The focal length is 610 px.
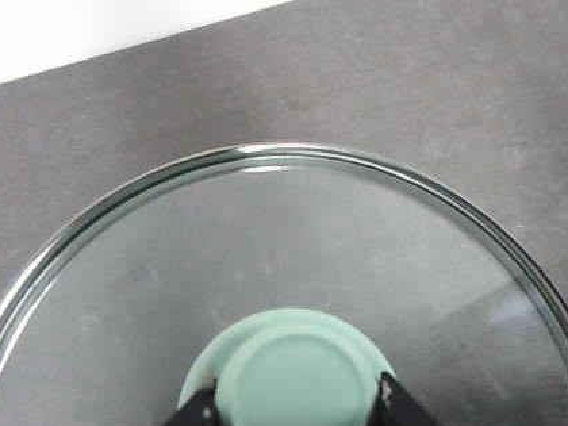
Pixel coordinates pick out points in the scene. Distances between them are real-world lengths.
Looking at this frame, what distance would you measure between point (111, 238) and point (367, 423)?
0.099m

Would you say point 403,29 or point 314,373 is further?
point 403,29

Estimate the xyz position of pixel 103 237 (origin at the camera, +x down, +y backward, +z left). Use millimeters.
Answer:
(7, -169, 49)

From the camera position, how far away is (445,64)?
0.480 m

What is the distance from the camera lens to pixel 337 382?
0.349 ft

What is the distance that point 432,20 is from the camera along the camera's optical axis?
1.640ft

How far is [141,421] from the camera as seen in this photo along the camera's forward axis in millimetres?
359

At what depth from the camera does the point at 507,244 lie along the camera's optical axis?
16.8 cm

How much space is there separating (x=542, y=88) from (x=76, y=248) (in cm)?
40.9

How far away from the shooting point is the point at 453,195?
17.4 cm

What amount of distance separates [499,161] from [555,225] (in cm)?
5.9

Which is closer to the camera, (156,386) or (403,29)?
(156,386)

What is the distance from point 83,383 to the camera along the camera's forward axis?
36.2 cm

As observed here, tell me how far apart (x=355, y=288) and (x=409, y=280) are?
3.6cm

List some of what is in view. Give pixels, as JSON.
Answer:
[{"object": "glass lid", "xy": [263, 264]}]

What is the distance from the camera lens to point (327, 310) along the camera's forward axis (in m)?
0.362

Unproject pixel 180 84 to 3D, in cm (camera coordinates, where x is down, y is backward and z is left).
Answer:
(-9.6, -46.9, 7.7)
